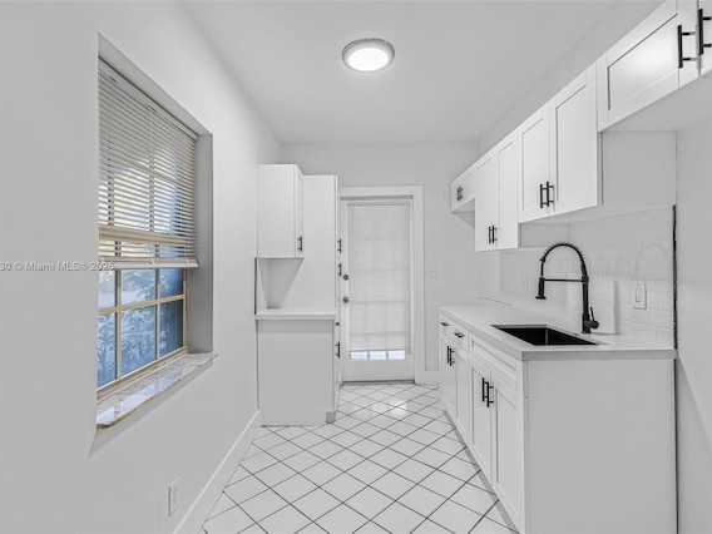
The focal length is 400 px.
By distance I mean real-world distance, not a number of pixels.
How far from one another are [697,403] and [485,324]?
1.07 m

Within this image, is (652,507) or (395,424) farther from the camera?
(395,424)

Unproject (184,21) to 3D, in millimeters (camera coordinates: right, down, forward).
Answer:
(-803, -1148, 1890)

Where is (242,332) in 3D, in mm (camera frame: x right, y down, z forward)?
(-771, 447, 2739)

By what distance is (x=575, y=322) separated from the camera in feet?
8.00

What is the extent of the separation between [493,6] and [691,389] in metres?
1.92

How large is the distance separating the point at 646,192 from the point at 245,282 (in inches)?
92.3

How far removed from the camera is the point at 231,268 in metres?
2.54

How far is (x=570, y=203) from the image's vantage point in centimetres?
189

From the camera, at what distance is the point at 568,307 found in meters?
2.53

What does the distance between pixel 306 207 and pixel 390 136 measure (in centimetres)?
111

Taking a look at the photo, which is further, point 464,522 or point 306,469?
point 306,469

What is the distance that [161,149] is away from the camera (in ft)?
6.18

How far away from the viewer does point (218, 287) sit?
230 cm

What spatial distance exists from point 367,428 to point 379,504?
97cm

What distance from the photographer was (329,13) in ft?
6.59

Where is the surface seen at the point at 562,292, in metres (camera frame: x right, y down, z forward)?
(1.33, 0.17, 2.61)

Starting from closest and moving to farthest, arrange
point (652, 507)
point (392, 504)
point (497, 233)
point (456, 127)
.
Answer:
point (652, 507) → point (392, 504) → point (497, 233) → point (456, 127)

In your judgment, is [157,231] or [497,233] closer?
[157,231]

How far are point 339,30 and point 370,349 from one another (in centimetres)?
304

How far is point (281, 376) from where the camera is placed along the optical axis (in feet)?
10.3

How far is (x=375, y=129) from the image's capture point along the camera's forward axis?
3.73m

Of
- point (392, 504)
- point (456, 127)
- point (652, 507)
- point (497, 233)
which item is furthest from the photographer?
point (456, 127)
